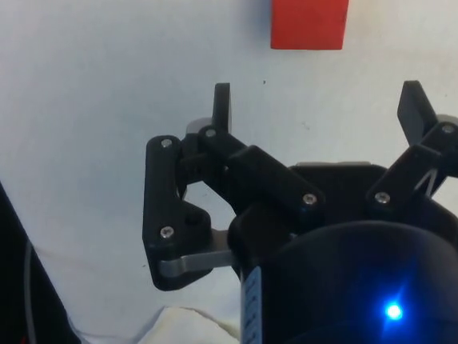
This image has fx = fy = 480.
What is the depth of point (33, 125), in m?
0.446
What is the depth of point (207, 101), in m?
0.422
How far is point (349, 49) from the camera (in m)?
0.385
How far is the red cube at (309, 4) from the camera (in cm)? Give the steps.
Real size ≈ 4.7 cm
Endpoints: (272, 4), (348, 4)
Size in pixels = 348 - 272 = 76 px
Depth = focal length · real size / size in pixels = 480 · 4.7 / 76 = 29.7 cm
